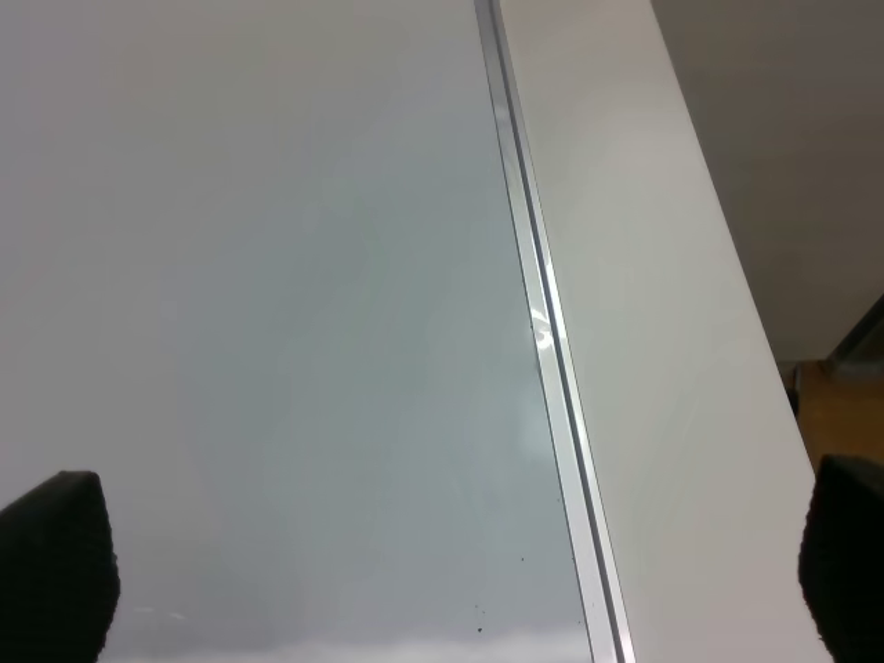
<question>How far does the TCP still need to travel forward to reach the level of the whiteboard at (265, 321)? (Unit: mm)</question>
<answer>295 mm</answer>
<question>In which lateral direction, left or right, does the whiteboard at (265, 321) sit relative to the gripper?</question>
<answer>Left</answer>
